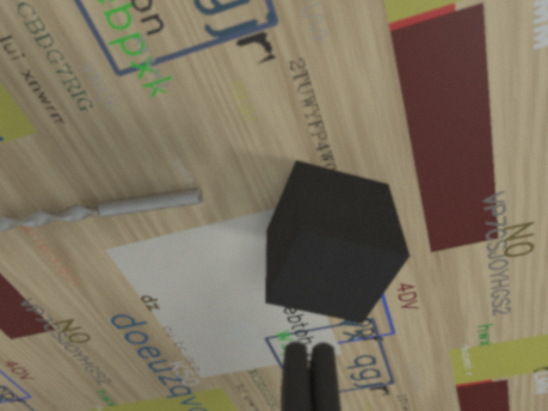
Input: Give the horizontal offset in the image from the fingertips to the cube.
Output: right by 0.7 cm
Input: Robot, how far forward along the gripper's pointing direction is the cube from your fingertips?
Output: 2.8 cm
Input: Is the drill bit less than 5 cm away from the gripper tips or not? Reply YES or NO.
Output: NO
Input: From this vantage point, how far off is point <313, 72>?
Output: 12.0 cm
